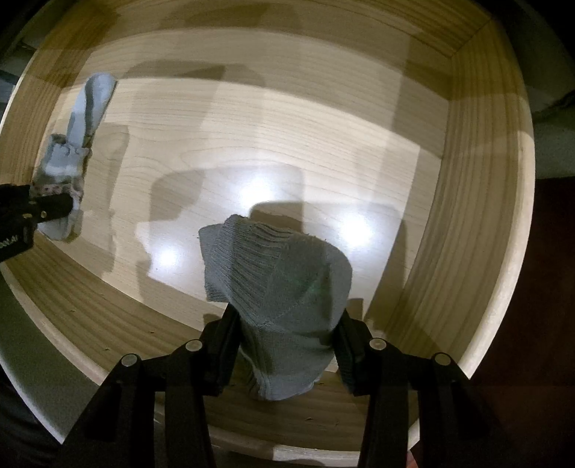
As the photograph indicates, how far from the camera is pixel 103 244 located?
11.3 cm

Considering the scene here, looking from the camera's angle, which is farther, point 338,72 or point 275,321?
point 338,72

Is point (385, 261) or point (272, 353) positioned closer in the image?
point (272, 353)

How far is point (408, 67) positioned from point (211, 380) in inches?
7.58

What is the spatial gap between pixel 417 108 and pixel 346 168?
0.211 feet

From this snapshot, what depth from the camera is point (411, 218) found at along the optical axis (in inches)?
4.29

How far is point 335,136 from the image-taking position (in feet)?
0.35

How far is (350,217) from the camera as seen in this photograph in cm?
11.0

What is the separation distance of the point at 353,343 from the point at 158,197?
0.12 meters

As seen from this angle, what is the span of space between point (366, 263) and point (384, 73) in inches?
4.49

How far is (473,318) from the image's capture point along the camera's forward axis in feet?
0.25

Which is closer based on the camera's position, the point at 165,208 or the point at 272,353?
the point at 272,353

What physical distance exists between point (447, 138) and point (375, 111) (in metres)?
0.05

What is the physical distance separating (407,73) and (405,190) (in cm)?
8.1

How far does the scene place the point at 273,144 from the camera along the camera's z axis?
0.11m

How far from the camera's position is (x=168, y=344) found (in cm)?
11.2

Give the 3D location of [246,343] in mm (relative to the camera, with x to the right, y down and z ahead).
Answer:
(-18, 49, 92)

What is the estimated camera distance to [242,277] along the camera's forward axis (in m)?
0.09

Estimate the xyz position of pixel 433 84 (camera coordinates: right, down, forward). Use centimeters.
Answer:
(9.6, -10.0, 10.2)

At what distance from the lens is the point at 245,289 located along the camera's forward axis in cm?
8.7

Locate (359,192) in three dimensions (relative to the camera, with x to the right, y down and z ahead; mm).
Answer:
(36, -21, 109)
